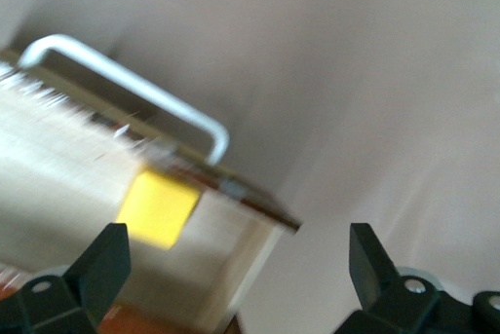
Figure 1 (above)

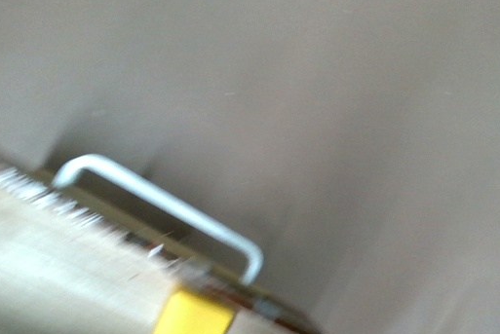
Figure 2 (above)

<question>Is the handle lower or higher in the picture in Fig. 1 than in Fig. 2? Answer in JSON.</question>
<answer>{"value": "higher"}</answer>
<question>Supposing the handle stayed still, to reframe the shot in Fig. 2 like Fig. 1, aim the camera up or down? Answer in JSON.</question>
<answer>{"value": "down"}</answer>
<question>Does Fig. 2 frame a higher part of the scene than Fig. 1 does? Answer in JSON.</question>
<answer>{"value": "yes"}</answer>
